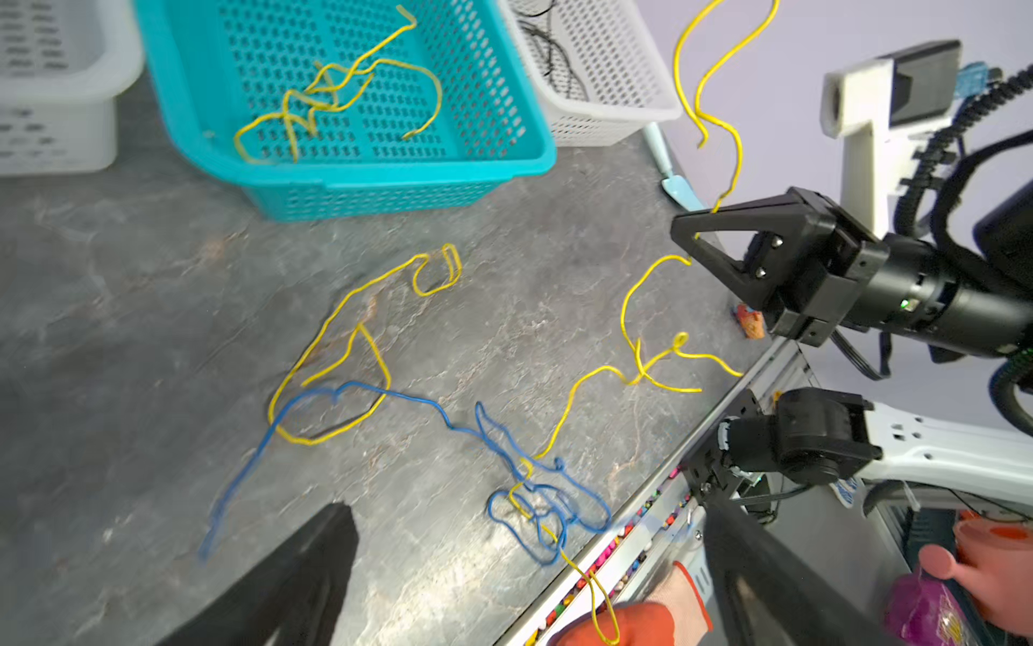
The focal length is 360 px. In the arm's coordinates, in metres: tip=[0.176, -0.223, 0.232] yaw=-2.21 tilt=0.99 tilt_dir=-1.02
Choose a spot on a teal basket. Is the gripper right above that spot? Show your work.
Teal basket: at (231, 52)
Spot straight below the gripper: (372, 509)
Gap right in the picture ≈ -0.170 m
Gap up in the picture ≈ 0.333 m
Picture right, in the arm's axes = (cos(yaw), sin(yaw)) = (cos(-2.21), sin(-2.21)) = (-0.597, -0.803)
Picture up, in the arm's axes = (-sin(yaw), cos(yaw)) = (0.803, -0.597)
Move = gap right × picture right + gap up × picture up = -0.170 × (-0.597, -0.803) + 0.333 × (0.803, -0.597) = (0.369, -0.062) m
Goal = tip + move = (0.176, -0.223) + (0.369, -0.062) = (0.545, -0.285) m
Distance to move = √(0.369² + (-0.062)²) = 0.374 m
Lined up (within 0.02 m)? 0.374 ≥ 0.02, so no
